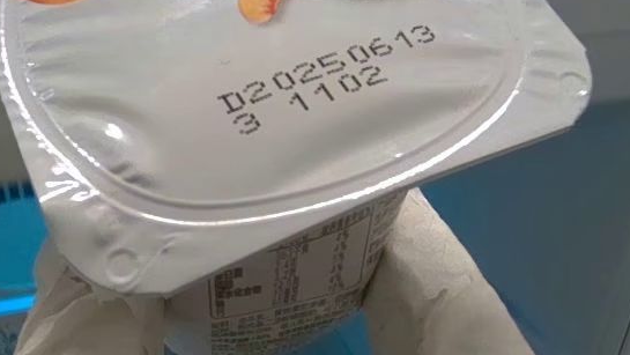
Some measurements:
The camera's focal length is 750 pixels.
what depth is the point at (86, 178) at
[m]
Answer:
0.073 m
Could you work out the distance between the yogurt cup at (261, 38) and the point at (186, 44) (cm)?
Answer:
0.8 cm
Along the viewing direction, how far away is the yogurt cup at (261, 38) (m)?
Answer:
0.083 m
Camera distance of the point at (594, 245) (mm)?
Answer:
228 mm
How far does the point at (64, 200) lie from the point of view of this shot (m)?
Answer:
0.072 m
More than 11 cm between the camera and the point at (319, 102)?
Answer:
No
